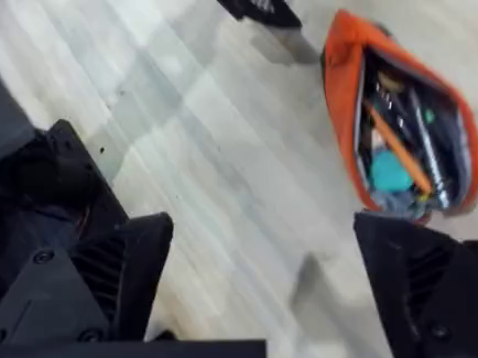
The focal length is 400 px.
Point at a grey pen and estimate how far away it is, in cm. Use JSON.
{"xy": [432, 162], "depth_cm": 35.9}
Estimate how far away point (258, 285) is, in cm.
44.8
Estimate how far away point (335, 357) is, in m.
0.41
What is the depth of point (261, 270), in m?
0.45
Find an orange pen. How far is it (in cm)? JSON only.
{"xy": [395, 149], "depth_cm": 37.7}
